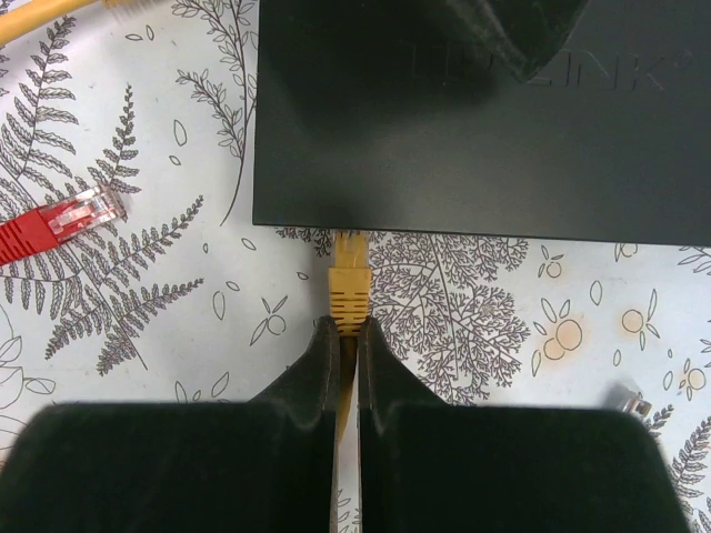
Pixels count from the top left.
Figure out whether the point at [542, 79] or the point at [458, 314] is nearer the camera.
The point at [542, 79].
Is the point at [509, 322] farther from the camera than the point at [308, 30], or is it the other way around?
The point at [509, 322].
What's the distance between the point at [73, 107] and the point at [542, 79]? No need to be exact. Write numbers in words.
Fifteen centimetres.
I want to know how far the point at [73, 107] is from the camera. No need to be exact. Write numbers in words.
Fourteen centimetres.
